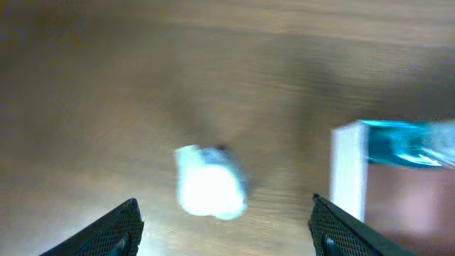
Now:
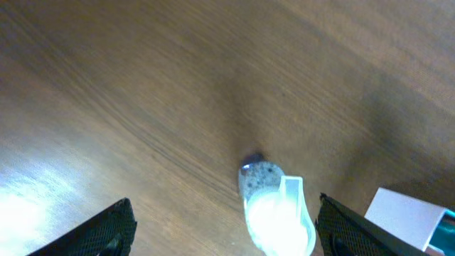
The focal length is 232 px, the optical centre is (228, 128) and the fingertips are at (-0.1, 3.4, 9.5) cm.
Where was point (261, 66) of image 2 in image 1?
[194, 78]
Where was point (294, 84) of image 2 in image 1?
[227, 80]
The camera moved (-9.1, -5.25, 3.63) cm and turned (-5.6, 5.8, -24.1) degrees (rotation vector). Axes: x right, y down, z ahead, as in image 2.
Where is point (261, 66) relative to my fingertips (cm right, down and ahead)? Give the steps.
Same point in image 1: (194, 78)
Lens distortion: small
Without the rotation = (194, 78) rotated by (5.6, -5.8, 24.1) degrees = (198, 38)
Parallax in x = 198 - 261 = -63 px
Pixels from centre = 198 - 228 = -30 px
Depth = (focal length × move right - pixels from centre × move ahead) / parallax = (232 × (-9.1) - (-30) × 3.63) / (-63) = (-2111.2 - (-108.9)) / (-63) = -2002.3 / (-63) = 31.8 cm
Right of the camera = (x - centre x) × depth / focal length = (261 - 228) × 31.8 / 232 = 4.5 cm
Down from the camera = (y - centre y) × depth / focal length = (66 - 128) × 31.8 / 232 = -8.5 cm
From the fingertips = (right, down, depth) - fingertips = (4.5, -8.5, 31.8) - (-0.1, 3.4, 9.5) = (4.6, -11.9, 22.3) cm
If I closed now, would that point be between the fingertips? no
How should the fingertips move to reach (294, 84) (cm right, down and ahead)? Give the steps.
Same point in image 1: (227, 80)
Lens distortion: small
Without the rotation = (227, 80) rotated by (5.6, -5.8, 24.1) degrees = (229, 55)
Parallax in x = 229 - 294 = -65 px
Pixels from centre = 229 - 228 = 1 px
Depth = (focal length × move right - pixels from centre × move ahead) / parallax = (232 × (-9.1) - 1 × 3.63) / (-65) = (-2111.2 - 3.63) / (-65) = -2114.83 / (-65) = 32.5 cm
Right of the camera ≈ 9.4 cm
Down from the camera ≈ -6.1 cm
From the fingertips = (right, down, depth) - fingertips = (9.4, -6.1, 32.5) - (-0.1, 3.4, 9.5) = (9.5, -9.5, 23.0) cm
If I closed now, would that point be between the fingertips? no
